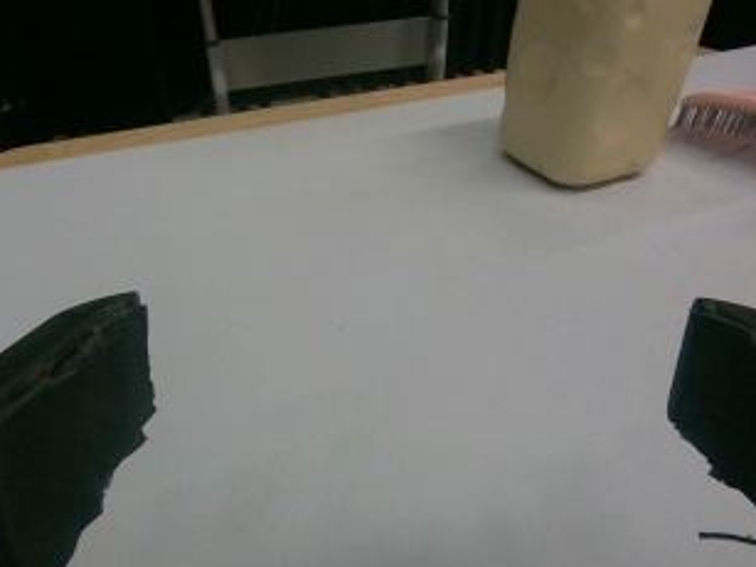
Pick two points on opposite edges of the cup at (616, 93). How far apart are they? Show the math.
Actual size ≈ 9.9 cm
Endpoints: (506, 93), (680, 93)
Apparent size = 680 − 506 = 174 px
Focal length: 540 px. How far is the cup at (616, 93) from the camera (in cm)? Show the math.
Depth = focal length × actual size ÷ apparent size = 540 × 9.9 ÷ 174 = 30.7 cm
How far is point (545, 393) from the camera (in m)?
0.206
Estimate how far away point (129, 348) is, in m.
0.082
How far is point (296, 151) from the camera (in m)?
0.385
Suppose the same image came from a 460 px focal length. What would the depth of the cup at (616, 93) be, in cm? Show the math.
Depth = focal length × actual size ÷ apparent size = 460 × 9.9 ÷ 174 = 26.2 cm
